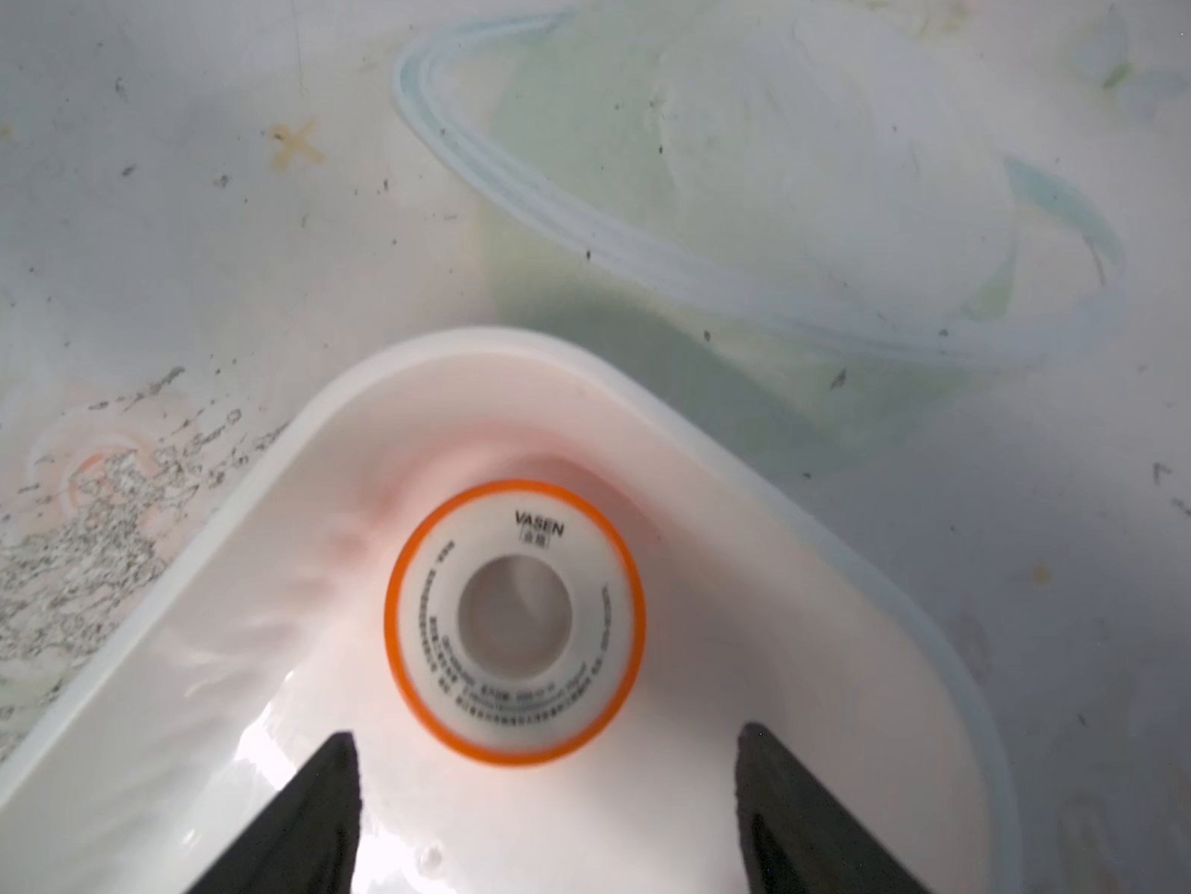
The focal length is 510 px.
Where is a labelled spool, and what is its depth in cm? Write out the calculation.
Position in the image: (464, 622)
Edge pixels: (384, 622), (644, 622)
Size in pixels = 644 - 384 = 260 px
True size ≈ 7.0 cm
Distance from the camera = focal length × true size / size in pixels = 510 × 7.0 / 260 = 13.7 cm
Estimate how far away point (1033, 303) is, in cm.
18.6
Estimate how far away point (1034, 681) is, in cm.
16.2
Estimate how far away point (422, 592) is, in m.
0.138
